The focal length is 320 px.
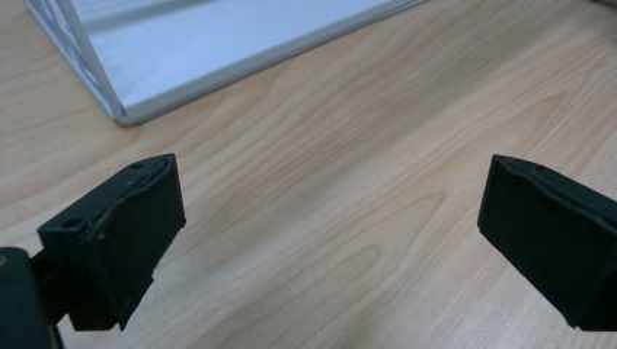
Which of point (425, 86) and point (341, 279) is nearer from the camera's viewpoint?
point (341, 279)

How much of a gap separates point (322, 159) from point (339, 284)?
6.7 centimetres

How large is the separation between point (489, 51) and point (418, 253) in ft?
0.666

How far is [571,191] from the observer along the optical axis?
68mm

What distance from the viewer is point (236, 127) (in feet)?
0.579

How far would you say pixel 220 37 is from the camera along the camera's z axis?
0.205m

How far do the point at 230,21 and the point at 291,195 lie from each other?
0.460 feet

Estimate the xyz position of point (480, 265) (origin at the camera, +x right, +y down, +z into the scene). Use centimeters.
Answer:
(7.8, 4.1, 14.2)

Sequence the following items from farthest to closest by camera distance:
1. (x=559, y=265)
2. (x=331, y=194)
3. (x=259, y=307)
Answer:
(x=331, y=194) > (x=259, y=307) > (x=559, y=265)

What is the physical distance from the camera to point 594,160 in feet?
0.623

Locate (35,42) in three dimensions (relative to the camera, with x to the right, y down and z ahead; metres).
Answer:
(-0.177, -0.086, 0.204)

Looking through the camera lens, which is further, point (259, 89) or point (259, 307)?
point (259, 89)

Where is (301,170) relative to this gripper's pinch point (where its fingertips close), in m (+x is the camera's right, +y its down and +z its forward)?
(-0.008, 0.003, 0.056)

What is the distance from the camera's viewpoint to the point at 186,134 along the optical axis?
17.0 centimetres

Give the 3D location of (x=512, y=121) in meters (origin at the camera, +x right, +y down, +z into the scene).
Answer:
(0.133, -0.035, 0.205)

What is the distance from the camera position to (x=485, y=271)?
0.140 m

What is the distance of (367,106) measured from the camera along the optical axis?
19.8 cm

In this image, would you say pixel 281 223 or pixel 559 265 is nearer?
pixel 559 265

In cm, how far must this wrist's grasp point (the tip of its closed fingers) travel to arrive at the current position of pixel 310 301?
5.8

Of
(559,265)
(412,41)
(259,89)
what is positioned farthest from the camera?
(412,41)

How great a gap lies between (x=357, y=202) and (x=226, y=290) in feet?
0.235

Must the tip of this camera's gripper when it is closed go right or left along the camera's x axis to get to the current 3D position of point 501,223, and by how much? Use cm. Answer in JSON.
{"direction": "right", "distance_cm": 4.6}

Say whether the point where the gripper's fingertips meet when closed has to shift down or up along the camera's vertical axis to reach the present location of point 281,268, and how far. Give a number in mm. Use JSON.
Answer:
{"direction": "down", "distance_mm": 44}

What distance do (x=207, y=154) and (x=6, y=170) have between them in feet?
0.298

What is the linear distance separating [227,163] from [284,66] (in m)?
0.090

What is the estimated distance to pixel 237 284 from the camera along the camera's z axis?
12.7 centimetres

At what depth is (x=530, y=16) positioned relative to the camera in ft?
1.016
